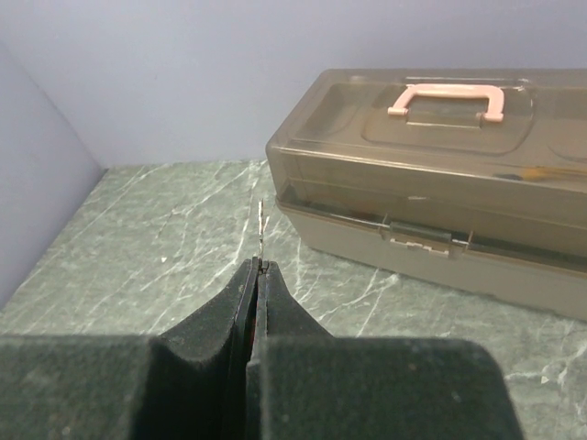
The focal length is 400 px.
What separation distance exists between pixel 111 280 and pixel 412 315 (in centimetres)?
53.4

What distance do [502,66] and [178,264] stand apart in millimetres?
600

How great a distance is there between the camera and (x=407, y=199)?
0.461m

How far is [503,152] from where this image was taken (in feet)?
1.312

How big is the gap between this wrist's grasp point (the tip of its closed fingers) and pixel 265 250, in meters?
0.527

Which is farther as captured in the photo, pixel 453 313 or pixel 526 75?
pixel 453 313

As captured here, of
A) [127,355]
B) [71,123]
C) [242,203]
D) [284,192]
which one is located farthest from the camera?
[71,123]

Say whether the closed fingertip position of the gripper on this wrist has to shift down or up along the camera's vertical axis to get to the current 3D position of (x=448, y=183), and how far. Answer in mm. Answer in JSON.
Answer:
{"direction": "up", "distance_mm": 55}

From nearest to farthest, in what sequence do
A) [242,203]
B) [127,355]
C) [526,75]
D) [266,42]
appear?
[127,355]
[526,75]
[266,42]
[242,203]

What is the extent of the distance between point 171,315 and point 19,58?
2.135ft

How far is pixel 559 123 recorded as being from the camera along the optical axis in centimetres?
40.2

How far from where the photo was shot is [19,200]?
2.698ft

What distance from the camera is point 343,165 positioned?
47.1cm

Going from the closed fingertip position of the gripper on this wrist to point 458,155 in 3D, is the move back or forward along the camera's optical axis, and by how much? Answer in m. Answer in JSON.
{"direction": "forward", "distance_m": 0.266}

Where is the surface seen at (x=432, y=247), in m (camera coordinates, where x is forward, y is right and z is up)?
(0.467, 0.160, -0.032)

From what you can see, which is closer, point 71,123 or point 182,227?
point 182,227

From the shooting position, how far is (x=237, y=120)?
788 mm

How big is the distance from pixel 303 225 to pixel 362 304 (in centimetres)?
14.1

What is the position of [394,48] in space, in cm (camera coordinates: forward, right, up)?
(59.8, 15.0, 25.7)

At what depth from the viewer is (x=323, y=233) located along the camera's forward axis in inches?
22.79

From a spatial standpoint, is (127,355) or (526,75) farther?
(526,75)

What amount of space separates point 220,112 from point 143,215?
0.893 feet

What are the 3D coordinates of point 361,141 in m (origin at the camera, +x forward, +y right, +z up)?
(0.469, 0.079, 0.092)

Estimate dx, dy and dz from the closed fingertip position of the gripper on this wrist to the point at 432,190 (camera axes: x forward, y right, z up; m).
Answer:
(0.285, 0.161, 0.050)

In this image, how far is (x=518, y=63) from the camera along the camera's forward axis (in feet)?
1.861

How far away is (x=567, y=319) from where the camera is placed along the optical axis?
0.477 meters

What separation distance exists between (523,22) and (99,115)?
82.1cm
